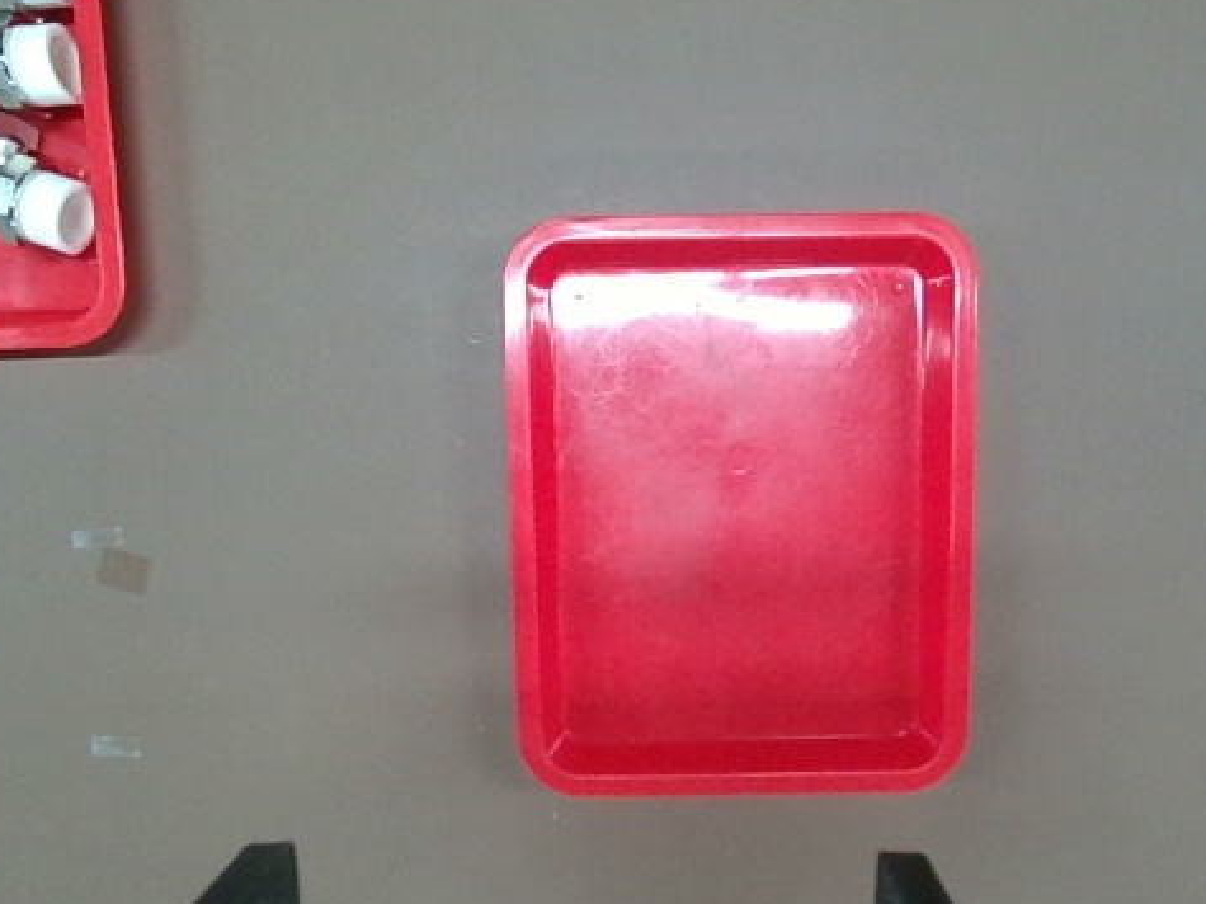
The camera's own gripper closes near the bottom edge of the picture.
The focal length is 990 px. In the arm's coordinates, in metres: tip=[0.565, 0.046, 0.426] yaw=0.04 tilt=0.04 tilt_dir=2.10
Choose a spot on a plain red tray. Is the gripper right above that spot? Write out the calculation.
Plain red tray: at (742, 394)
Spot straight below the gripper: (649, 554)
Gap right in the image ~ 0.056 m
Gap up in the image ~ 0.094 m
Image right, in the arm's axes = (cos(yaw), sin(yaw)) = (cos(0.04), sin(0.04)) = (0.999, 0.040)
Image up, in the arm's axes = (-sin(yaw), cos(yaw)) = (-0.040, 0.999)
Move = gap right * image right + gap up * image up = 0.056 * (0.999, 0.040) + 0.094 * (-0.040, 0.999) = (0.052, 0.096) m
Goal = tip + move = (0.565, 0.046) + (0.052, 0.096) = (0.617, 0.142) m
Length of the move = sqrt(0.052**2 + 0.096**2) = 0.109 m
Lined up (within 0.02 m)? 0.109 >= 0.02, so no
